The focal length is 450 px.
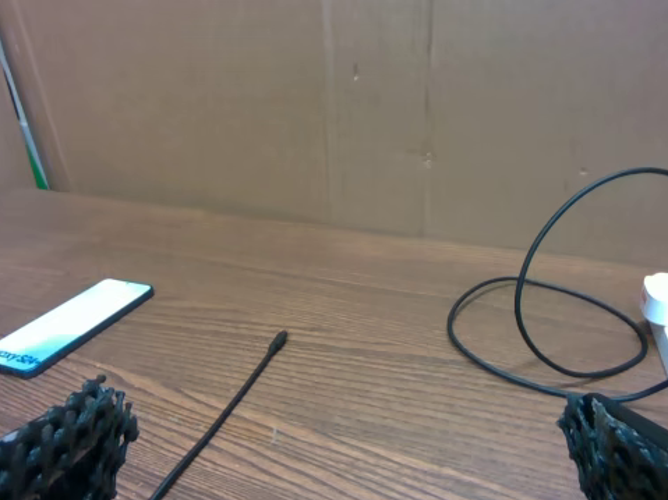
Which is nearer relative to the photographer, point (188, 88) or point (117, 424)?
point (117, 424)

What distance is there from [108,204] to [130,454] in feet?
2.120

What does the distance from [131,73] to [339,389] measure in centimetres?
69.4

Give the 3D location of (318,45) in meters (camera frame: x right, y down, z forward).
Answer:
(-0.020, -0.277, 0.610)

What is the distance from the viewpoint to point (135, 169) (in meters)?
0.886

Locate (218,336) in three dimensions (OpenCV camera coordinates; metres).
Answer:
(-0.113, 0.085, 0.452)

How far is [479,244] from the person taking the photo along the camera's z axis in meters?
0.620

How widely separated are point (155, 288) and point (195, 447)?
0.268 meters

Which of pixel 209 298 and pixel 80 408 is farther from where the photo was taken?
pixel 209 298

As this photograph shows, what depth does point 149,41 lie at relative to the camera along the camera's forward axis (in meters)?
0.747

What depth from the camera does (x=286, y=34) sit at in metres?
0.625

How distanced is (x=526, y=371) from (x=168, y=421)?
0.965 ft

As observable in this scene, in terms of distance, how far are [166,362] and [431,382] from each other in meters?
0.237

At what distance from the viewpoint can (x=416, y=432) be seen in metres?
0.327

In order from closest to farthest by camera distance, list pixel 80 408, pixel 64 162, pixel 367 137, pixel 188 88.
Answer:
1. pixel 80 408
2. pixel 367 137
3. pixel 188 88
4. pixel 64 162

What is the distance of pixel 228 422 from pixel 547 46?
1.658 feet

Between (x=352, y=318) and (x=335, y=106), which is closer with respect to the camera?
(x=352, y=318)

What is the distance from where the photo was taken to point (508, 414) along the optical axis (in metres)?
0.336

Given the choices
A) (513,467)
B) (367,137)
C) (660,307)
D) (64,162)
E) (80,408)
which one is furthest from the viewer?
(64,162)

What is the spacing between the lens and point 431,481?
0.291m

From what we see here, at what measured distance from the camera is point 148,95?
2.606 ft

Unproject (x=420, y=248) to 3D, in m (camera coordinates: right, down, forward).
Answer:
(0.119, -0.002, 0.615)

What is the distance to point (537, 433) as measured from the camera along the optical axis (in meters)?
0.318
